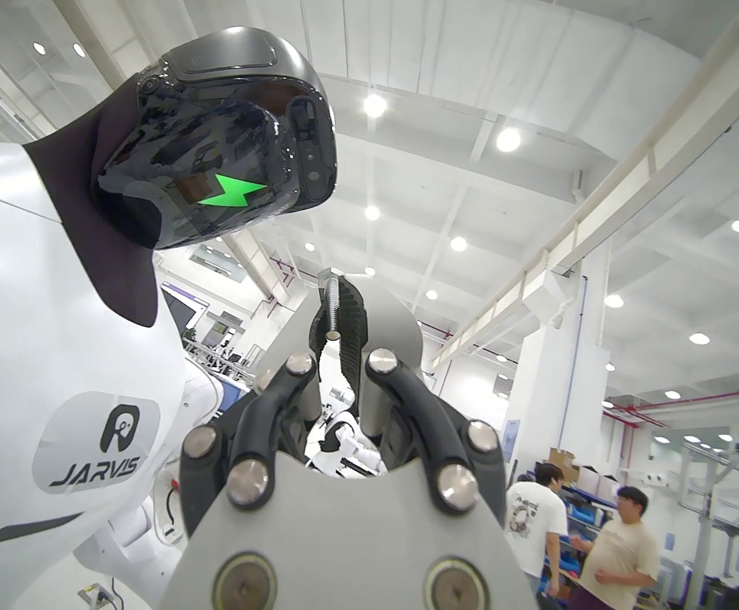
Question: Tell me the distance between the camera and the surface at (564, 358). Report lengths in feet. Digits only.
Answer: 13.5

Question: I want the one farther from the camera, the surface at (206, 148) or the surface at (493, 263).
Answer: surface at (493, 263)

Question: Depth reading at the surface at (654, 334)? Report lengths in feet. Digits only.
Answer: 15.4

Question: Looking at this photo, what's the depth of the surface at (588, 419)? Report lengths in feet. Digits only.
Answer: 12.7

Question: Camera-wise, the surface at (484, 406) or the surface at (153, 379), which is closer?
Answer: surface at (153, 379)

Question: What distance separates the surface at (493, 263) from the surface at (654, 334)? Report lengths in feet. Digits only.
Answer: 10.6

